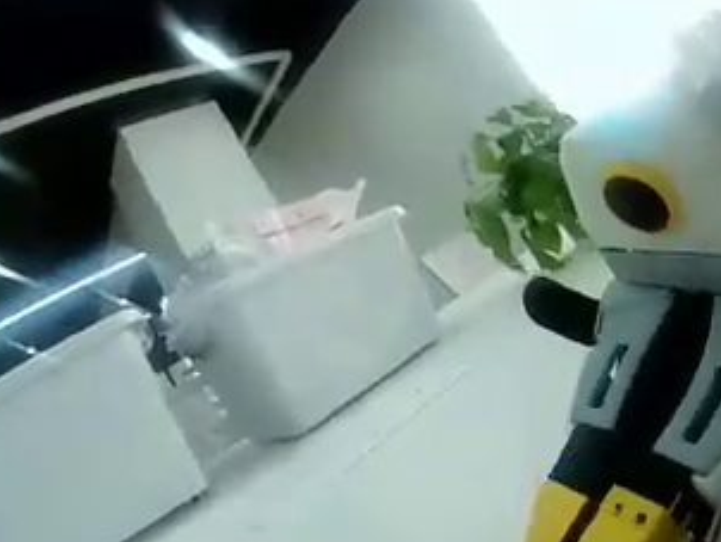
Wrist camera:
- The plant located at (528, 182) and the spot at (519, 447): which one is nearer to the camera?
- The spot at (519, 447).
- I'm trying to tell which is farther from the camera, the spot at (452, 311) or the spot at (395, 82).
- The spot at (395, 82).
- Which object has the greater depth, the spot at (626, 120) or the spot at (15, 345)?
- The spot at (15, 345).
- How far away from the viewer does the spot at (273, 151) sit?
- 4.26 m.
